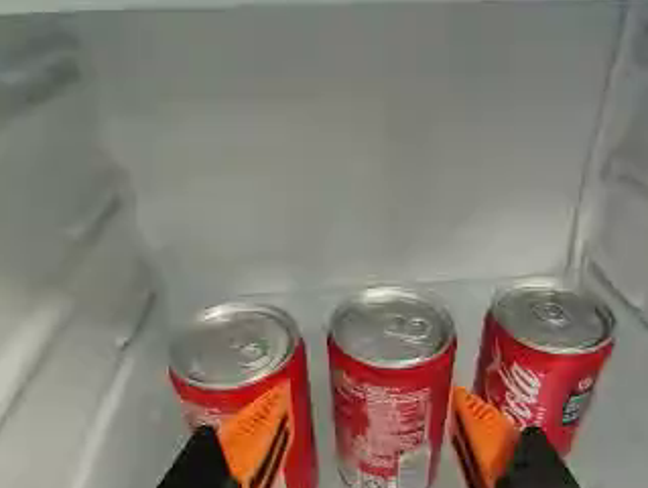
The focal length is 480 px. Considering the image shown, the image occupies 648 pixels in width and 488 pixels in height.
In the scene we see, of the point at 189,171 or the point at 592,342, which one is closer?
the point at 592,342

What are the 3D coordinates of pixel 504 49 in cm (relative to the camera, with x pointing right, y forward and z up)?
(12.9, 35.8, 13.5)

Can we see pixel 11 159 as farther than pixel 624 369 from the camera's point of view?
No

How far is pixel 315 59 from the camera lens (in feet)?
1.191

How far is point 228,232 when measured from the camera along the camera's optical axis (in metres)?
0.416

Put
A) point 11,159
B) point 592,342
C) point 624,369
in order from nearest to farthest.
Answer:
point 592,342 → point 11,159 → point 624,369

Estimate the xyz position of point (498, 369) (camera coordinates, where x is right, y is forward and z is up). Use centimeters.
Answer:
(7.9, 20.7, -5.6)

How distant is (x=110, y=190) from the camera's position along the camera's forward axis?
1.207 feet

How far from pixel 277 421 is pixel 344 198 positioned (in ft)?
0.845

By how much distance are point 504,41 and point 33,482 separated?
0.390 meters

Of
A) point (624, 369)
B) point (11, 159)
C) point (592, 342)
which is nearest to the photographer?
point (592, 342)

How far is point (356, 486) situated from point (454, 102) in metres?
0.279

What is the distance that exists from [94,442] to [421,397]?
0.207 metres

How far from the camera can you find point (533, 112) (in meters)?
0.376

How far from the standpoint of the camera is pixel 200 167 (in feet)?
1.292

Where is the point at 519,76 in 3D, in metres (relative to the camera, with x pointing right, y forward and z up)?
(0.143, 0.365, 0.121)

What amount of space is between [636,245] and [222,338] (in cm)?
31.9

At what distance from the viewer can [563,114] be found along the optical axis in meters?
0.376

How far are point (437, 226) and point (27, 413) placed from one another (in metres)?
0.315

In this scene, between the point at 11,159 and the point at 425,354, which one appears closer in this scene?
the point at 425,354

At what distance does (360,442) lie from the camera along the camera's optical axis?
215 millimetres

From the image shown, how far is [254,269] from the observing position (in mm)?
431

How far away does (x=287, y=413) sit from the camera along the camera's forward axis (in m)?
0.187
